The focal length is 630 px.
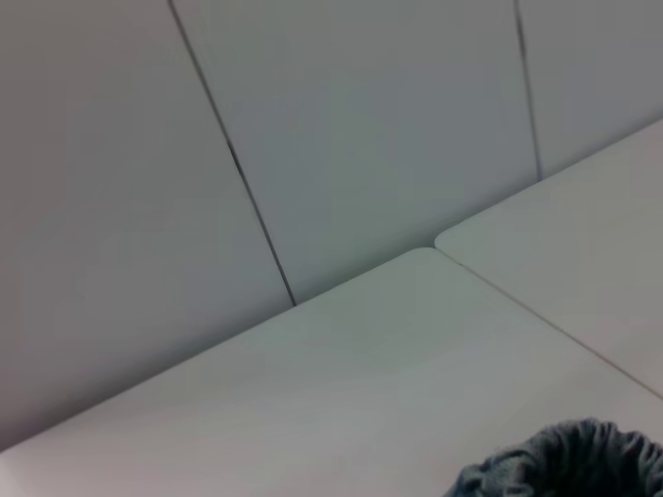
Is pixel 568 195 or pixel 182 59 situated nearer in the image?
pixel 182 59

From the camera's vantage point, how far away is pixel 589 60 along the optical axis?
827mm

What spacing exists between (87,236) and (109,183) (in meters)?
0.062

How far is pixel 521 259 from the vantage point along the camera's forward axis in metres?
0.732

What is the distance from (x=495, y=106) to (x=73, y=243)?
1.725ft

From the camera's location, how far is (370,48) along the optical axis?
0.701m

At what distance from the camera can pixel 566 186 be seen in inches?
33.03

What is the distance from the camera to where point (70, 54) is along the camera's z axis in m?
0.588

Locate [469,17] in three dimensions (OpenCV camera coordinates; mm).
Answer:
(153, -270, 733)

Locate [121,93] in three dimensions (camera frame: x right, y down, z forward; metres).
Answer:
(-0.211, -0.153, 0.620)

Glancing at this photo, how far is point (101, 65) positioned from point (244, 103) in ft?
0.476

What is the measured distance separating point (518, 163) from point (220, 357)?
46.6 cm

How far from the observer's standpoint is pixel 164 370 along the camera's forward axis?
762mm

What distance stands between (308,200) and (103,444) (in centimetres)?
34.8

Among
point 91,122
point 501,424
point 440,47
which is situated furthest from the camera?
point 440,47

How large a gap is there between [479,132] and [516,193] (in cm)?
11.4

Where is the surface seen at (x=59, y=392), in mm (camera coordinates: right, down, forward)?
(-317, 164, 724)

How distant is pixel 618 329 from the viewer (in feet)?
1.953

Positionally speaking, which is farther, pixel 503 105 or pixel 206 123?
pixel 503 105

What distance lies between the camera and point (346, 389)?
2.067 feet

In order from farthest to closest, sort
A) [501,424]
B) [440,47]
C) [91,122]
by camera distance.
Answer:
1. [440,47]
2. [91,122]
3. [501,424]

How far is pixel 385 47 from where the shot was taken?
2.323ft

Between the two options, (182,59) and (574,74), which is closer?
(182,59)
